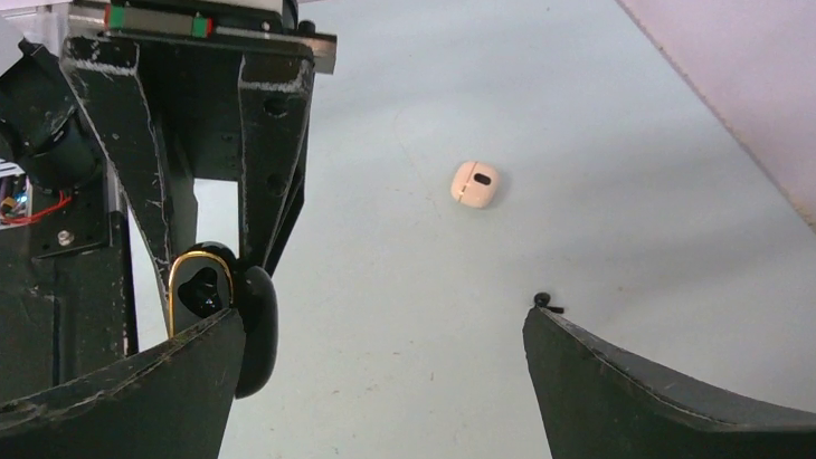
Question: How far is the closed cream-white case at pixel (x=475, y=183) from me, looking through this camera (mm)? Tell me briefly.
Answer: I'd estimate 501 mm.

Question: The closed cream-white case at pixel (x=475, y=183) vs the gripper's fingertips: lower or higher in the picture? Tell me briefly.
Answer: The closed cream-white case at pixel (x=475, y=183) is higher in the picture.

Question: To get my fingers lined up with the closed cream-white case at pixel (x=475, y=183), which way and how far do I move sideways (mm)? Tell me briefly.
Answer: 94 mm to the right, approximately.

